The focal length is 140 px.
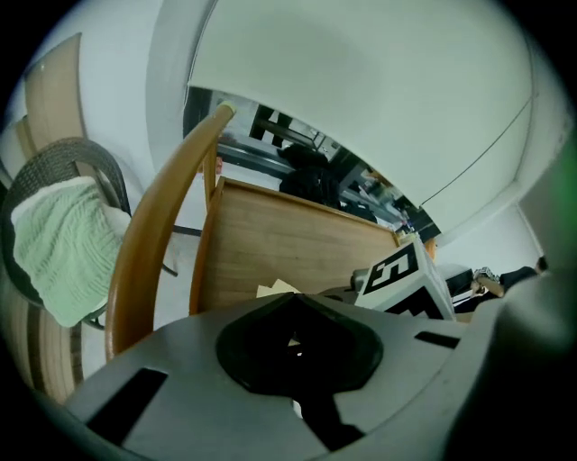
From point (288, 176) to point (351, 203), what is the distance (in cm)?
55.4

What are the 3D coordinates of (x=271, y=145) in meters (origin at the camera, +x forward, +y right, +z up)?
(1.009, -0.163, 0.685)

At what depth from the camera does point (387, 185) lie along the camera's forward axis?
1453mm

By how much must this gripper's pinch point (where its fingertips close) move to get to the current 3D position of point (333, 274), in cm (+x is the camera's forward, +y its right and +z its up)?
(16.5, 8.0, -4.3)

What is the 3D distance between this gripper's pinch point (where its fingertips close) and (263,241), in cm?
14.2

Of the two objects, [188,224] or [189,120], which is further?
[188,224]

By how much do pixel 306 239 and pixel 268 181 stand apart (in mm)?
559

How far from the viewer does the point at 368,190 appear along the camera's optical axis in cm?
142.8

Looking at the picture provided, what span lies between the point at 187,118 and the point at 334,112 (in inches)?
24.57

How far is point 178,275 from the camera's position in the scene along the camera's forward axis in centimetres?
61.9

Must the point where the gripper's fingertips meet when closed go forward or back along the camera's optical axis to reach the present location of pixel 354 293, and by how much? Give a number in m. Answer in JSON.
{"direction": "forward", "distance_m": 0.044}

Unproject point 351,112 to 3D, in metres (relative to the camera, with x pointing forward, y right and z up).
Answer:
(0.424, 0.238, 0.466)

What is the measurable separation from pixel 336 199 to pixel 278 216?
2.144 ft

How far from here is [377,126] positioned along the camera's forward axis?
1.514ft

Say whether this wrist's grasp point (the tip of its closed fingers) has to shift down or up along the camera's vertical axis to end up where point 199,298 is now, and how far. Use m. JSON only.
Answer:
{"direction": "down", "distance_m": 0.038}

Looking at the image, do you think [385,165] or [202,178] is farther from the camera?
[385,165]

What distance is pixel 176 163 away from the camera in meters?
0.08

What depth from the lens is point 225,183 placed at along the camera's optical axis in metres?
0.24

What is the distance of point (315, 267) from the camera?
26.2cm

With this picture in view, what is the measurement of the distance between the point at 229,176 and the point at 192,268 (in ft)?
1.85

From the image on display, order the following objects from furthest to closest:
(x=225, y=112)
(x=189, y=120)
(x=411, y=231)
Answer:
(x=411, y=231)
(x=189, y=120)
(x=225, y=112)

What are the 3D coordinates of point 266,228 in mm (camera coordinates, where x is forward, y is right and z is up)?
(251, -47, 1)

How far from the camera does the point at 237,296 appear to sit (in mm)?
176

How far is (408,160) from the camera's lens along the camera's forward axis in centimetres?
59.7

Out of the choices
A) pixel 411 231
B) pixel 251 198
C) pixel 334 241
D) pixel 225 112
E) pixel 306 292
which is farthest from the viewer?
pixel 411 231

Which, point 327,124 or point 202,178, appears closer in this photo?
point 327,124

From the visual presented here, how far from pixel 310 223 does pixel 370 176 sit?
57.76 inches
